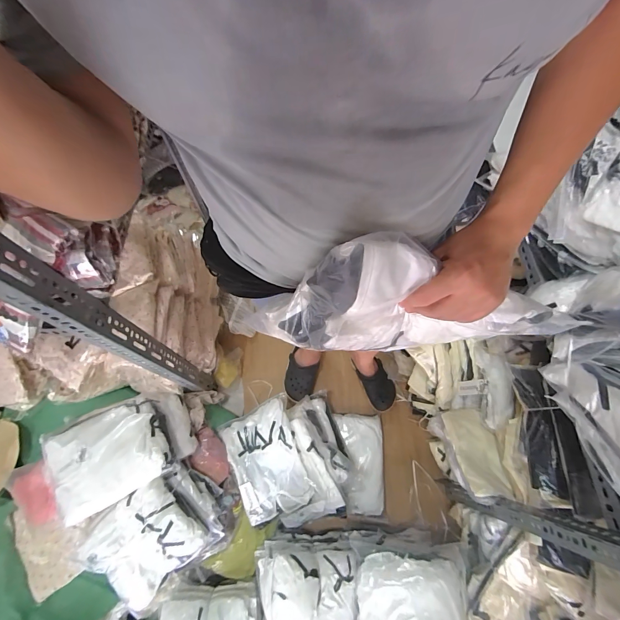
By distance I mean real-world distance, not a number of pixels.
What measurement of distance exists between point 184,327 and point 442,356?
2.745 feet

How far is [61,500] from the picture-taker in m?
0.822

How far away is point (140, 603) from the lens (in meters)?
0.844

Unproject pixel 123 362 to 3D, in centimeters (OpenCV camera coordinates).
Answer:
(-55.3, 15.5, 92.2)

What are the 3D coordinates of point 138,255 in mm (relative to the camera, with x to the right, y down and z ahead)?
(-532, -169, 968)

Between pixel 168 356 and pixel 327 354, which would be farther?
pixel 327 354

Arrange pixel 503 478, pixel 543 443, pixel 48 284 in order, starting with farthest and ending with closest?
pixel 503 478 > pixel 543 443 > pixel 48 284

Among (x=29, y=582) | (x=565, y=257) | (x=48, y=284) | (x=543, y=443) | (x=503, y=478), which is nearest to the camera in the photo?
(x=48, y=284)

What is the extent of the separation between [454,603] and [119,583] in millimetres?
853

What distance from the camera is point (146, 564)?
830 millimetres

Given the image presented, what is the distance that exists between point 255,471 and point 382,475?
437 millimetres

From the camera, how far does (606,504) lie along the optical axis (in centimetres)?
46.9

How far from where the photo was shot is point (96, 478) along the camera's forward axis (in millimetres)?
831

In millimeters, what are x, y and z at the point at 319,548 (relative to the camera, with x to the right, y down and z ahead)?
(27, 662, 866)

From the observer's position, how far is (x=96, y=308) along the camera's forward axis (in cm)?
56.1

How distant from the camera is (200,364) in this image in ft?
3.384

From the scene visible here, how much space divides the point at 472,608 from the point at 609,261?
0.866m

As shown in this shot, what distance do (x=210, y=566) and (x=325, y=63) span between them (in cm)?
115.6

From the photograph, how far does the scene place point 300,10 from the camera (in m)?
0.138

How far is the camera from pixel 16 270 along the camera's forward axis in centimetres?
41.0

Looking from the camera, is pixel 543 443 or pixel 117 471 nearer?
pixel 543 443

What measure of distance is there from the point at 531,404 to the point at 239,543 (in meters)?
0.894

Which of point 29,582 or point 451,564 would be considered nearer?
point 451,564
